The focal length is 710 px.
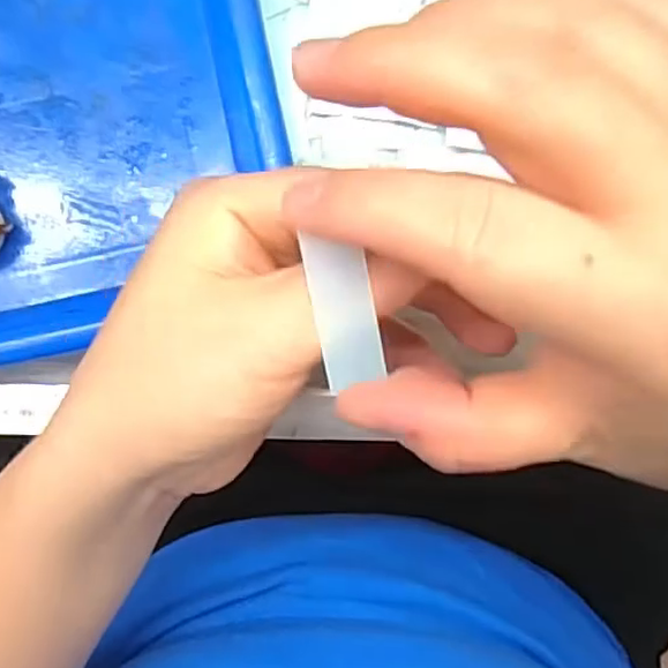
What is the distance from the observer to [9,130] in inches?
10.20

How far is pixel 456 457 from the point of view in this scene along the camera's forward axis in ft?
0.512

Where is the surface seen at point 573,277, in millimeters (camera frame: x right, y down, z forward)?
(39, -9, 124)

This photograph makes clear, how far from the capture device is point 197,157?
26.2cm

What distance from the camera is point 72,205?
0.261 meters

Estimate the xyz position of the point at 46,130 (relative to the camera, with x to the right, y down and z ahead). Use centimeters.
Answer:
(-10.9, -7.7, 26.0)

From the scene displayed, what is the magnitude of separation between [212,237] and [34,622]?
13.9 centimetres

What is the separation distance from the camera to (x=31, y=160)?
10.20 inches

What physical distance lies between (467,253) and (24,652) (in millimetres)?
197

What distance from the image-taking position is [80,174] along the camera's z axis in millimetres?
260

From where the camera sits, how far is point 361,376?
0.162 m

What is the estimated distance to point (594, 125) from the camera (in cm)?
12.4

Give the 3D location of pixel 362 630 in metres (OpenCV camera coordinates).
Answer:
(0.011, 0.123, 0.297)

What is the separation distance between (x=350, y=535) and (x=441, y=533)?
0.152 feet

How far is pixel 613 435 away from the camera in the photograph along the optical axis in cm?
14.9
